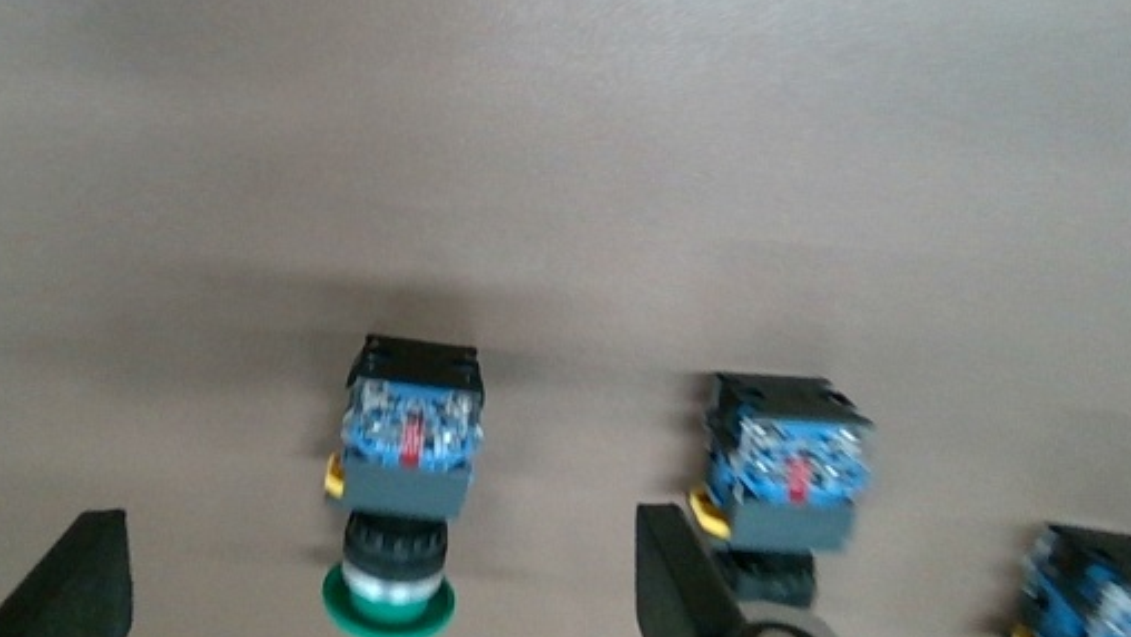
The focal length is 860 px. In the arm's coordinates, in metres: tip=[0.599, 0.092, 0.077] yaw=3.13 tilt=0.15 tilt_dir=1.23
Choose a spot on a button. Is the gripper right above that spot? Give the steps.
Button: at (399, 506)
Where the gripper would land: (402, 404)
Gap right in the picture ≈ -0.002 m
Gap up in the picture ≈ -0.029 m
Picture right, in the arm's axes = (cos(yaw), sin(yaw)) = (cos(3.13), sin(3.13)) = (-1.000, 0.012)
Picture up, in the arm's axes = (-sin(yaw), cos(yaw)) = (-0.012, -1.000)
Move = gap right × picture right + gap up × picture up = -0.002 × (-1.000, 0.012) + (-0.029) × (-0.012, -1.000) = (0.002, 0.029) m
Target = tip + move = (0.599, 0.092) + (0.002, 0.029) = (0.601, 0.121) m
Distance to move = √(0.002² + 0.029²) = 0.029 m
Lined up (within 0.02 m)? 0.029 ≥ 0.02, so no
